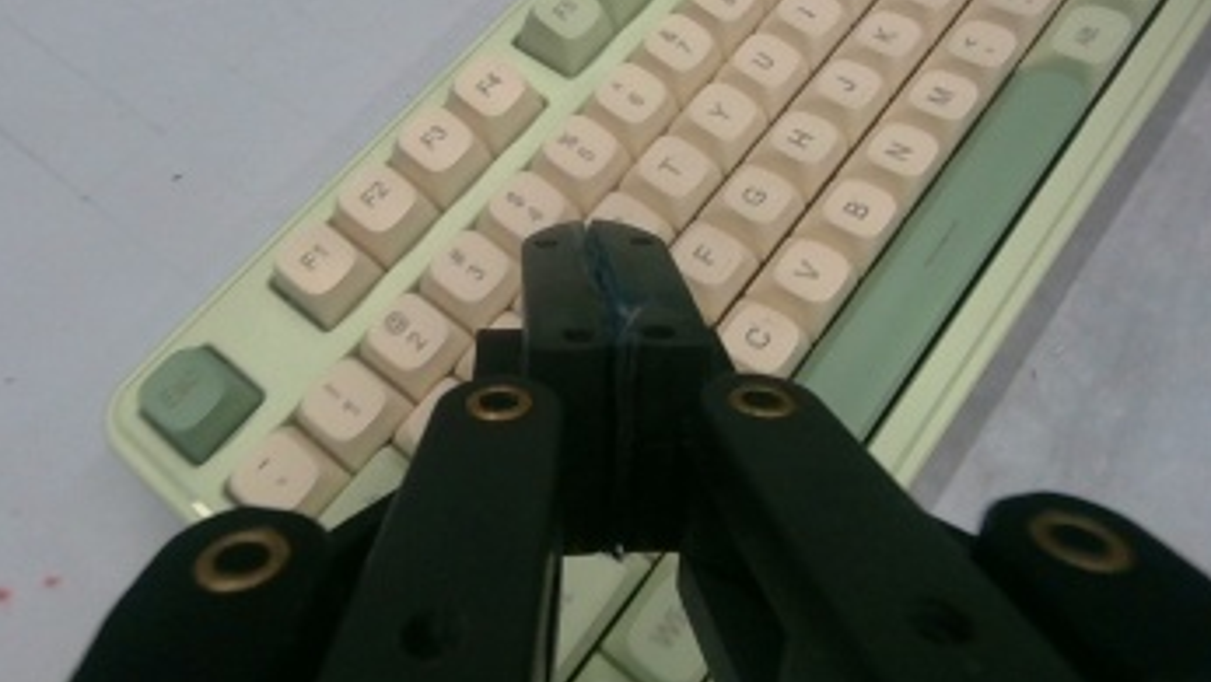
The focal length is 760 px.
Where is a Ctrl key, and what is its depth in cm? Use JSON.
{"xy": [197, 396], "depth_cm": 15.1}
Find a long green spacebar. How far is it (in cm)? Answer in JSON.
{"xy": [862, 361], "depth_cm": 15.0}
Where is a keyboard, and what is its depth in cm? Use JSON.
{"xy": [841, 96], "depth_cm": 17.4}
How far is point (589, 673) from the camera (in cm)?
13.2
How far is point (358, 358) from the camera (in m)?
0.157
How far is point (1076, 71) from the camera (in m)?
0.175
